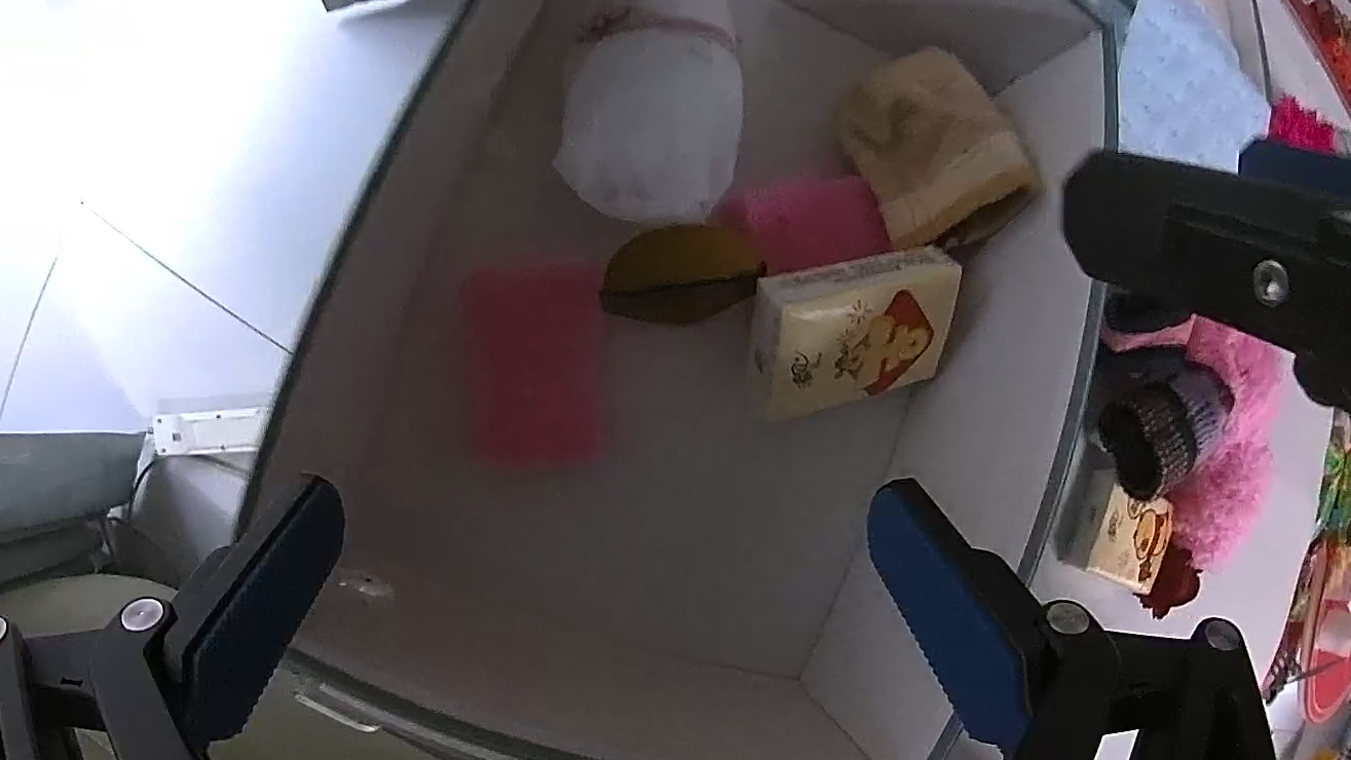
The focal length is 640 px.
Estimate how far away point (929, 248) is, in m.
0.207
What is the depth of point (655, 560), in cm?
21.3
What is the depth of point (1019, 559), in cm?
14.0
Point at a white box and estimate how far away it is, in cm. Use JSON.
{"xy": [411, 130], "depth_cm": 13.6}
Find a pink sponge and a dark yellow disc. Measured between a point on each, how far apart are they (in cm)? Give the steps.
Pink sponge: pixel (807, 223), depth ≈ 21.3 cm
Dark yellow disc: pixel (683, 274), depth ≈ 19.5 cm
Offset across the image ≈ 5.0 cm
Depth offset = 21.3 - 19.5 = 1.8 cm
Distance = √(offset across the image² + depth offset²) = √(5.0² + 1.8²) = 5.3 cm
